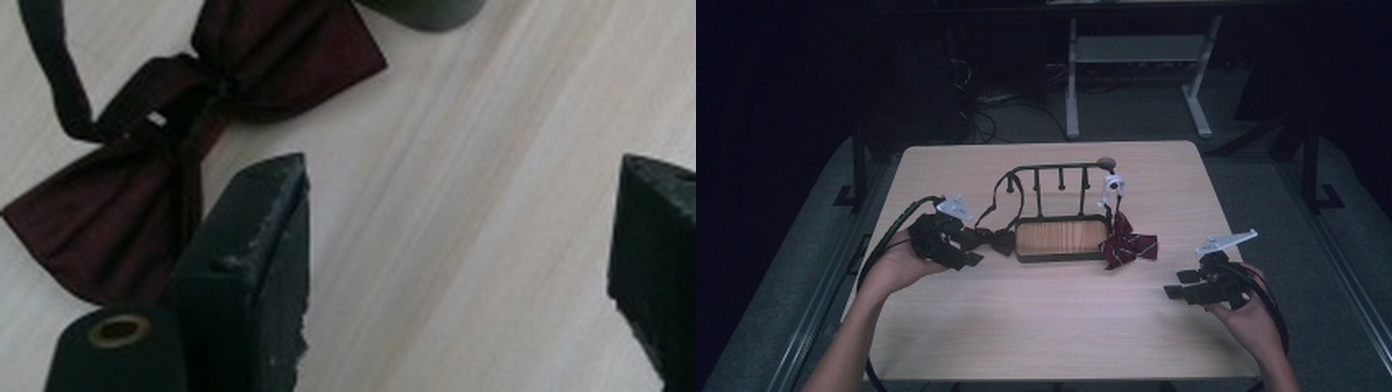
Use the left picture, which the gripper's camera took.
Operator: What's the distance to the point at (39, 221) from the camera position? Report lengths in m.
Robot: 0.206 metres
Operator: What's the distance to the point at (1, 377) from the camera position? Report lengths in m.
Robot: 0.216 metres
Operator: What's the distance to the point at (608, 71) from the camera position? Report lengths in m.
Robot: 0.215 metres
